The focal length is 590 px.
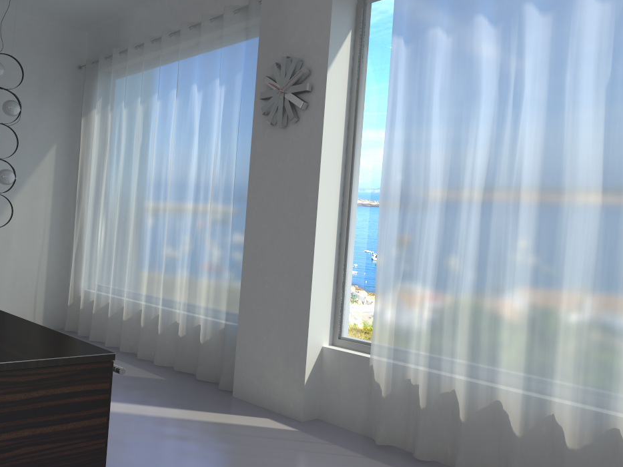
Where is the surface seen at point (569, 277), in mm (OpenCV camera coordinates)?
(1264, 214, 2906)

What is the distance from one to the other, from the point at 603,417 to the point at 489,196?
1205 mm

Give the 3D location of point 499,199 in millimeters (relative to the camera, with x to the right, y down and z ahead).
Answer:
(1004, -183, 3166)

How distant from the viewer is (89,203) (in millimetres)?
6456

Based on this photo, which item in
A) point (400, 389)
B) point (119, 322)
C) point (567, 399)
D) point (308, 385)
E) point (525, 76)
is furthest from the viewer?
point (119, 322)

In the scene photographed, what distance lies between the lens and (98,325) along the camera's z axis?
6.19m

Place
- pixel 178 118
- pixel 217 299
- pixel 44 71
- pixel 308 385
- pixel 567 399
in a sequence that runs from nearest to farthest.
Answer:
pixel 567 399
pixel 308 385
pixel 217 299
pixel 178 118
pixel 44 71

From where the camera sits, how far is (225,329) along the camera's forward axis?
4.72m

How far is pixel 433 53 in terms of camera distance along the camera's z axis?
3549 mm

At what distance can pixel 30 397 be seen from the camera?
57.8 inches

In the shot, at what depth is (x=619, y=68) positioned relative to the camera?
2.79 meters

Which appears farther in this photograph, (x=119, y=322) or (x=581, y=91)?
(x=119, y=322)

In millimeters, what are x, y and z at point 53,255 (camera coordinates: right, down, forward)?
(-2983, 250, 6791)

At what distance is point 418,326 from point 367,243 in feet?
2.50

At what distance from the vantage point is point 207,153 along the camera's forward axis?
5065mm

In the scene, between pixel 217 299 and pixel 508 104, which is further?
pixel 217 299

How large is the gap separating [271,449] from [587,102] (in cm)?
250

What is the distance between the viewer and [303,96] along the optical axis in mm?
4160

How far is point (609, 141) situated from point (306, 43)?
2193 mm

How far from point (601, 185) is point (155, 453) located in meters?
2.65

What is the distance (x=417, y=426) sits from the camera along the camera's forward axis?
341 cm

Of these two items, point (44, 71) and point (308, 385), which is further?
point (44, 71)

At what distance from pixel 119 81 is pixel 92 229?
1607 mm
